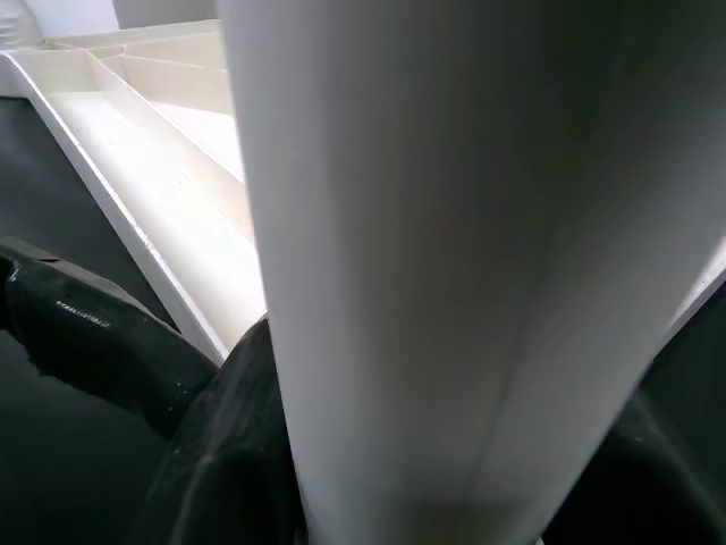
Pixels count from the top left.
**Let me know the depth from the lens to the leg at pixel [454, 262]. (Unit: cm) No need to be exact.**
5 cm from the camera.

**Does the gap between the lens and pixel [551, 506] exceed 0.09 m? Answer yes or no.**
No

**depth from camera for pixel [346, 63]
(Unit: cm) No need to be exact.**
It's 4 cm away.

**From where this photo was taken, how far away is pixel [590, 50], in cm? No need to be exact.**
I'd estimate 4 cm.

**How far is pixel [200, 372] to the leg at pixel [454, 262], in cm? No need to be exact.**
That's roughly 6 cm.

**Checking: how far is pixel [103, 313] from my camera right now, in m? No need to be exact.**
The camera is 0.09 m from pixel [103, 313].

